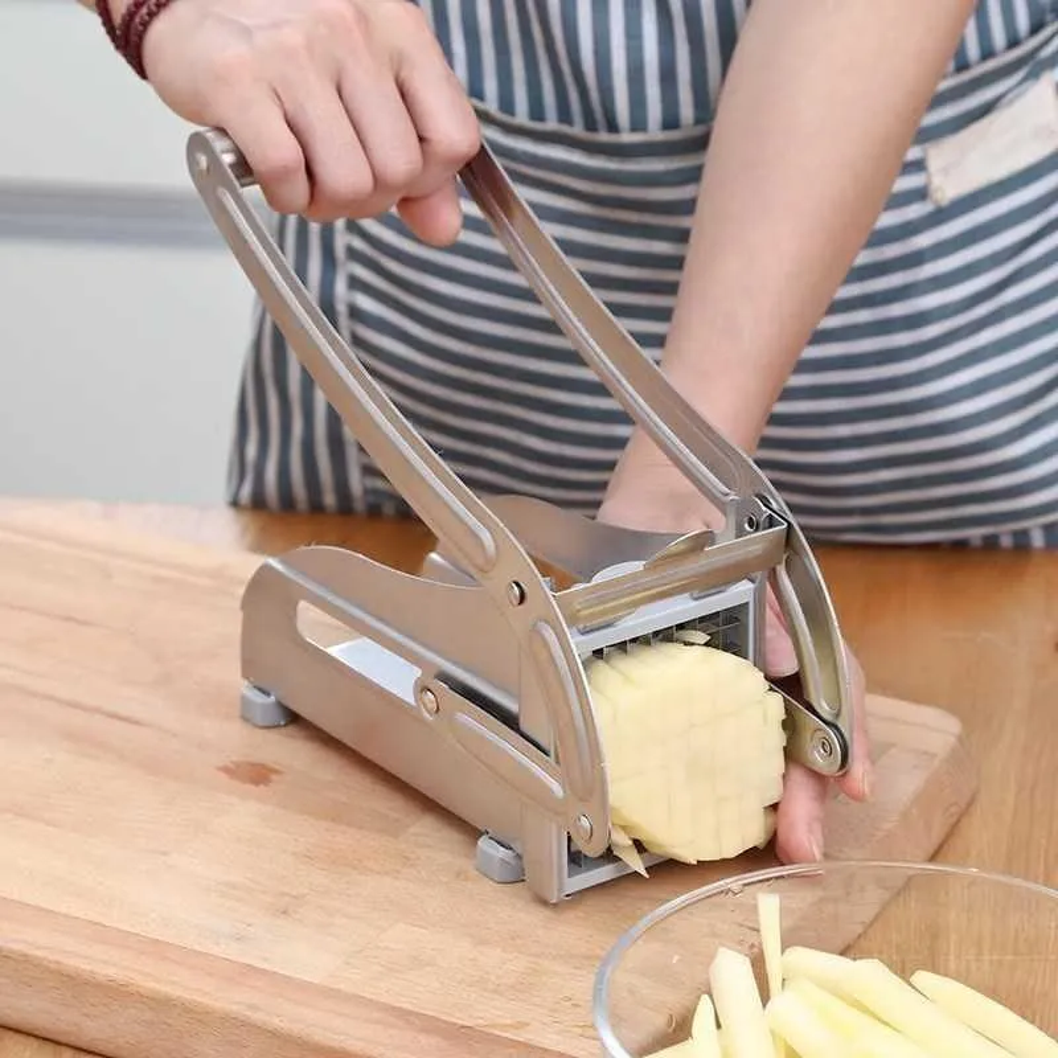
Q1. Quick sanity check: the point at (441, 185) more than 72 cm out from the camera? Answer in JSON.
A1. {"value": true}

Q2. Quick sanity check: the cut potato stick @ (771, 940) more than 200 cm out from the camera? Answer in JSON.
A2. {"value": false}

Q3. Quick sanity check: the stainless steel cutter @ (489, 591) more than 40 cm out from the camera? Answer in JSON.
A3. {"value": true}

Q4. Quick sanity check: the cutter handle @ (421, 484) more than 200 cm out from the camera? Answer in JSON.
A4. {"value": false}

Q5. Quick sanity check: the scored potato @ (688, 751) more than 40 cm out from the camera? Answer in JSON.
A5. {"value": true}

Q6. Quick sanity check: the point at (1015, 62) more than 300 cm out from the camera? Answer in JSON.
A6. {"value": false}

